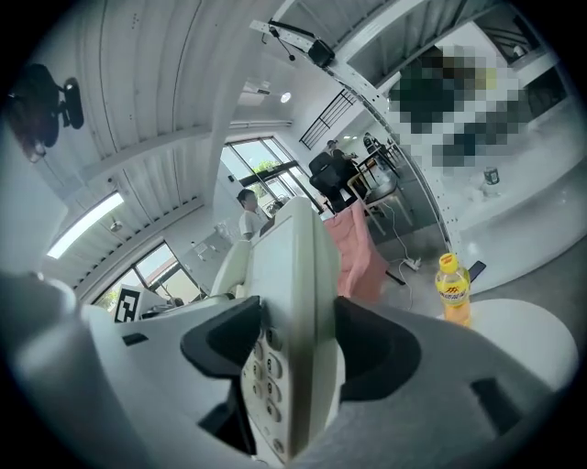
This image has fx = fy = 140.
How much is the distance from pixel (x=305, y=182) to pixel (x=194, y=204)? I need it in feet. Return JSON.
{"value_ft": 15}
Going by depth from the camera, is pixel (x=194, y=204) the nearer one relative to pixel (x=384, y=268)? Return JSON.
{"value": false}
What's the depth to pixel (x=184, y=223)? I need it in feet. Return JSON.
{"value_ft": 9}
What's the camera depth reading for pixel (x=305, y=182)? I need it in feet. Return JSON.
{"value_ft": 20}
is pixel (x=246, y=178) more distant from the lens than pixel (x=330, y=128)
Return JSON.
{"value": false}
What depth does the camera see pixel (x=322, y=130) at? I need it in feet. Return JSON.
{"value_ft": 19}
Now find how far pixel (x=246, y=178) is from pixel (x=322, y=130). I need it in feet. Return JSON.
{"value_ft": 15}
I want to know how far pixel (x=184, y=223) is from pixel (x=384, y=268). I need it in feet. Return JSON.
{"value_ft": 12}
